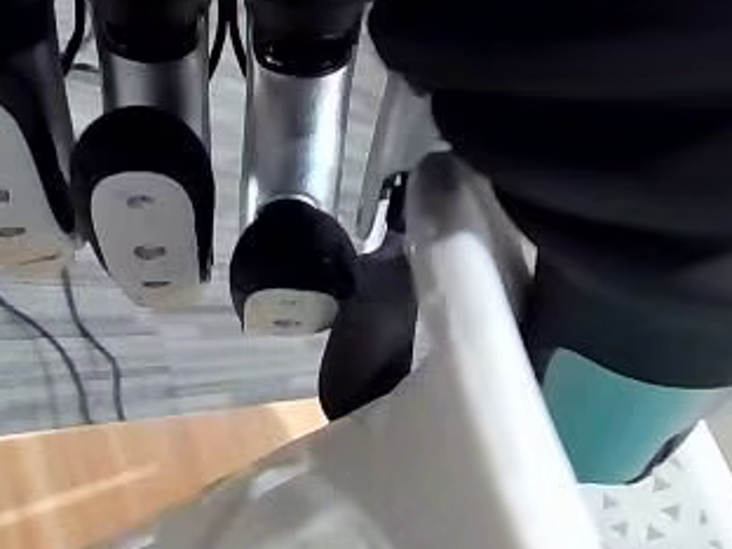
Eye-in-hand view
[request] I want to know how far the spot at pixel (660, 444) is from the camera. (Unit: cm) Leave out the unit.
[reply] 8.3
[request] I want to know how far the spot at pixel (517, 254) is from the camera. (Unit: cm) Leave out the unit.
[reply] 8.0
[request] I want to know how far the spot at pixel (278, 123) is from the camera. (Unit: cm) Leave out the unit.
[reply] 11.2
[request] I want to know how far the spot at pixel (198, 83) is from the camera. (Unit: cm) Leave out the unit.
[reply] 11.7
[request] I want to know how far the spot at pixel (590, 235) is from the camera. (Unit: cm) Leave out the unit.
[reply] 6.4
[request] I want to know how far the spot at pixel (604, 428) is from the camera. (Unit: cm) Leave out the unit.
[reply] 8.1
